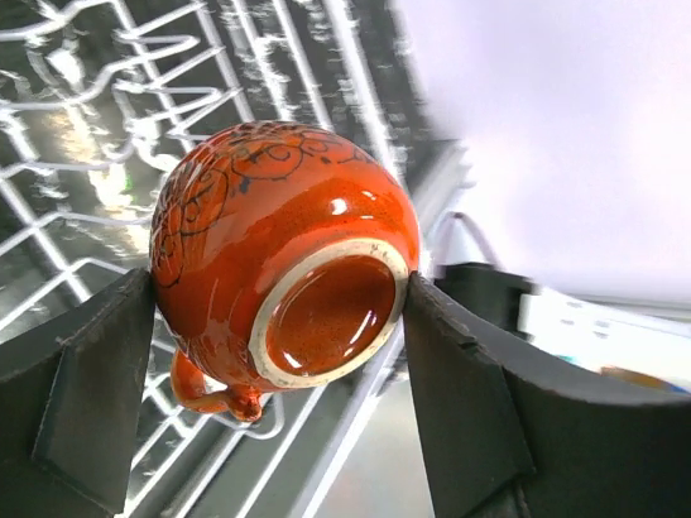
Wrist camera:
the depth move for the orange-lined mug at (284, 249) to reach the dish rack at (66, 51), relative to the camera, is farther
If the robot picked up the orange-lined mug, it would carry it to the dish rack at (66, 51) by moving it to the left in the frame.
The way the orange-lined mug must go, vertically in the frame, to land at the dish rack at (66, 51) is up.
